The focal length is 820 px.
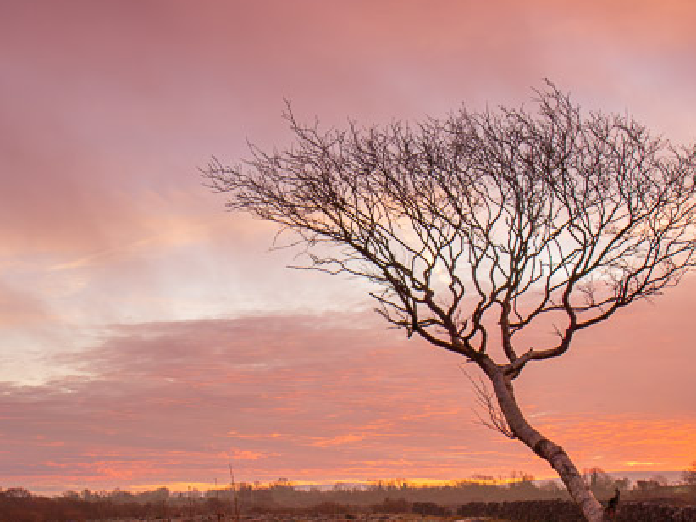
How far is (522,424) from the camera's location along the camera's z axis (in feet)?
27.8

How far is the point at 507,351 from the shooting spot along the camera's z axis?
9.18 m

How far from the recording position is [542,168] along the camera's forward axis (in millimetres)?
9801

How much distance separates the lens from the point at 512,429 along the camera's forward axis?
8635mm

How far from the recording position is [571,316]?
9533mm

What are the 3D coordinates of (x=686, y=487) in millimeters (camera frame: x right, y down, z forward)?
(32174, 22039, 78355)

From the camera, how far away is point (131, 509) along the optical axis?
76239mm

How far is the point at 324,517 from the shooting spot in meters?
62.8

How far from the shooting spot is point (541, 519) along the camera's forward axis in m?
54.4

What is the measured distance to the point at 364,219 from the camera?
34.1 feet
